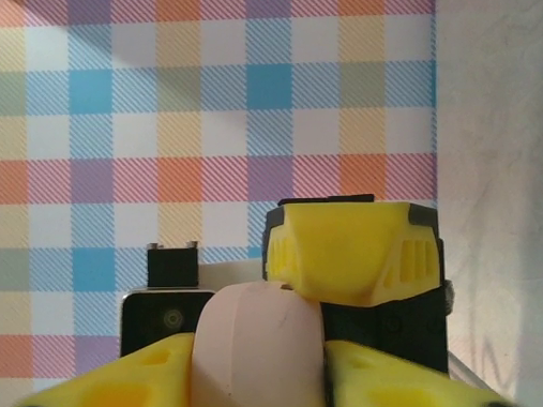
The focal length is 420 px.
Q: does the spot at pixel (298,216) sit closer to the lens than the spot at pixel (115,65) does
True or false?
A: True
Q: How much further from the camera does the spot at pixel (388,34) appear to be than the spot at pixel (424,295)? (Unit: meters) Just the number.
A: 0.642
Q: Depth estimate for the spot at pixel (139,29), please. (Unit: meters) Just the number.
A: 0.808
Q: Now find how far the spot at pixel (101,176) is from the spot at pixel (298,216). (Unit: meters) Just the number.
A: 0.791
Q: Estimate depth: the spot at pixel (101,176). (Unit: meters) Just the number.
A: 0.815
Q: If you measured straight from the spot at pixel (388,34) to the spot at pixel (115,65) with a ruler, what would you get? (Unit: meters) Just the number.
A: 0.530
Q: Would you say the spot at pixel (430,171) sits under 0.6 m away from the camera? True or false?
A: False
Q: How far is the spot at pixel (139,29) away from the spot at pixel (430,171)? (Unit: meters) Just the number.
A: 0.623
